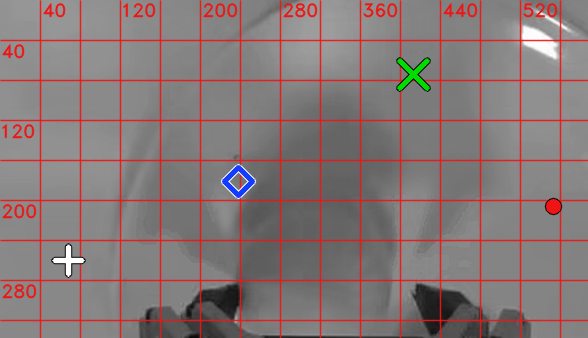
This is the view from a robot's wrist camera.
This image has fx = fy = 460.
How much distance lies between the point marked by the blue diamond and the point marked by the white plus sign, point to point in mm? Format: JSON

{"estimate_mm": 99}

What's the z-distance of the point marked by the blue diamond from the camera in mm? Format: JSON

{"estimate_mm": 241}

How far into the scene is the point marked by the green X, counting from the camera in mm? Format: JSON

{"estimate_mm": 250}

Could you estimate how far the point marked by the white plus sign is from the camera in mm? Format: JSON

{"estimate_mm": 242}

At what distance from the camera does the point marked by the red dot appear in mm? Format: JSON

{"estimate_mm": 254}

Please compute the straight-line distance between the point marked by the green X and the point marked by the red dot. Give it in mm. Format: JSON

{"estimate_mm": 111}

